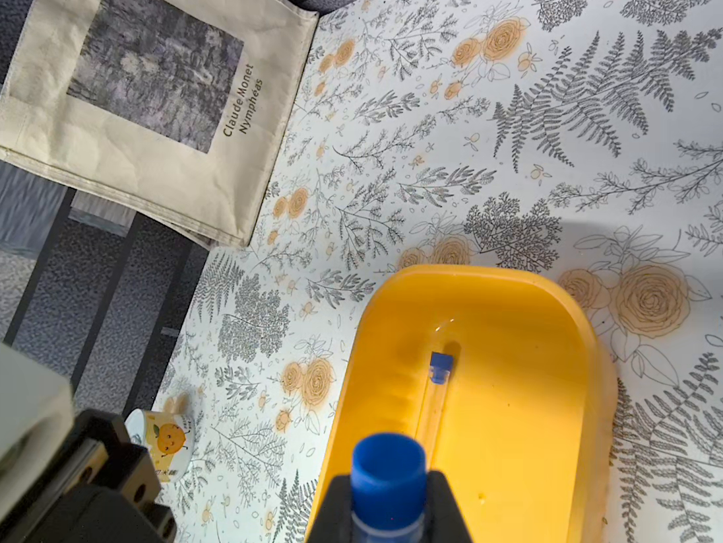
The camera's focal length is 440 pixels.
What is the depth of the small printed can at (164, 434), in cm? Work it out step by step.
True size ≈ 7.7 cm
Edges: (147, 410), (186, 466)
Size in pixels = √((186 - 147)² + (466 - 410)²) = 68 px
Distance = focal length × true size / size in pixels = 440 × 7.7 / 68 = 49.8 cm
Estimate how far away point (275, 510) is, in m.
0.405
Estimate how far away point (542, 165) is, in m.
0.327
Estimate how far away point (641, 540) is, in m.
0.219
